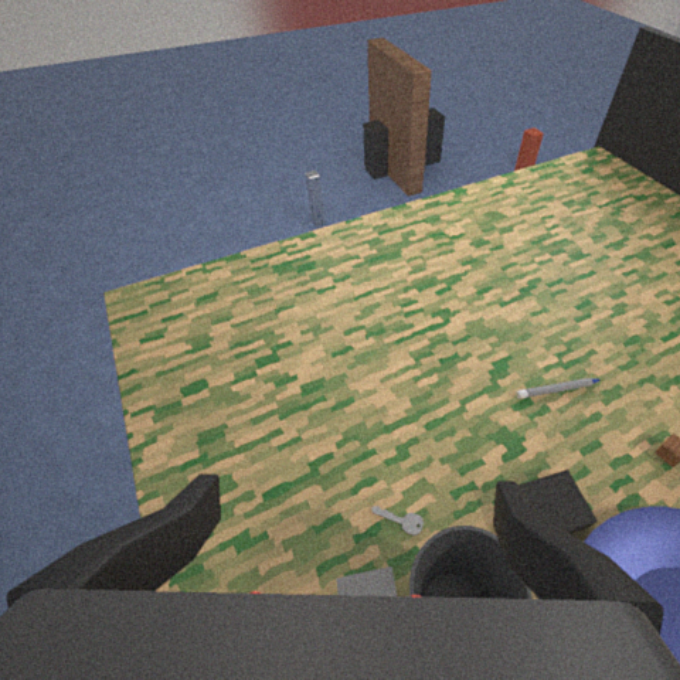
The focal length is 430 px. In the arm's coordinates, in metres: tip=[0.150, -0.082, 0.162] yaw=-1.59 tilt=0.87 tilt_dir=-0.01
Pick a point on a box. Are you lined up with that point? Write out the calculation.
Box: at (560, 502)
Spot straight below the gripper: (372, 603)
Offset right in the image ≈ 0.179 m
Offset up in the image ≈ 0.092 m
Image right, in the arm's axes = (cos(yaw), sin(yaw)) = (cos(-1.59), sin(-1.59)) = (-0.019, -1.000)
Image up, in the arm's axes = (-sin(yaw), cos(yaw)) = (1.000, -0.019)
Move = offset right · image right + offset up · image up = 0.179 · (-0.019, -1.000) + 0.092 · (1.000, -0.019) = (0.089, -0.181) m
New position = tip + move = (0.150, -0.082) + (0.089, -0.181) = (0.239, -0.263) m
Length of the move = √(0.089² + (-0.181)²) = 0.202 m
Lined up (within 0.02 m)? 0.202 ≥ 0.02, so no
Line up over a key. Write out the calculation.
Key: at (405, 522)
Spot straight below the gripper: (372, 603)
Offset right in the image ≈ 0.029 m
Offset up in the image ≈ 0.077 m
Image right, in the arm's axes = (cos(yaw), sin(yaw)) = (cos(-1.59), sin(-1.59)) = (-0.019, -1.000)
Image up, in the arm's axes = (-sin(yaw), cos(yaw)) = (1.000, -0.019)
Move = offset right · image right + offset up · image up = 0.029 · (-0.019, -1.000) + 0.077 · (1.000, -0.019) = (0.076, -0.030) m
New position = tip + move = (0.150, -0.082) + (0.076, -0.030) = (0.226, -0.112) m
Length of the move = √(0.076² + (-0.030)²) = 0.082 m
Lined up already (within 0.02 m)? 0.082 ≥ 0.02, so no
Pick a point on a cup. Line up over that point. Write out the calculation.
Cup: at (465, 567)
Spot straight below the gripper: (372, 603)
Offset right in the image ≈ 0.080 m
Offset up in the image ≈ 0.033 m
Image right, in the arm's axes = (cos(yaw), sin(yaw)) = (cos(-1.59), sin(-1.59)) = (-0.019, -1.000)
Image up, in the arm's axes = (-sin(yaw), cos(yaw)) = (1.000, -0.019)
Move = offset right · image right + offset up · image up = 0.080 · (-0.019, -1.000) + 0.033 · (1.000, -0.019) = (0.031, -0.081) m
New position = tip + move = (0.150, -0.082) + (0.031, -0.081) = (0.181, -0.163) m
Length of the move = √(0.031² + (-0.081)²) = 0.087 m
Lined up already (within 0.02 m)? 0.087 ≥ 0.02, so no
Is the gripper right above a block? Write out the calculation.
Block: at (673, 449)
Spot straight below the gripper: (372, 603)
Offset right in the image ≈ 0.313 m
Offset up in the image ≈ 0.151 m
Image right, in the arm's axes = (cos(yaw), sin(yaw)) = (cos(-1.59), sin(-1.59)) = (-0.019, -1.000)
Image up, in the arm's axes = (-sin(yaw), cos(yaw)) = (1.000, -0.019)
Move = offset right · image right + offset up · image up = 0.313 · (-0.019, -1.000) + 0.151 · (1.000, -0.019) = (0.145, -0.316) m
New position = tip + move = (0.150, -0.082) + (0.145, -0.316) = (0.295, -0.398) m
Length of the move = √(0.145² + (-0.316)²) = 0.348 m
Lined up (within 0.02 m)? 0.348 ≥ 0.02, so no
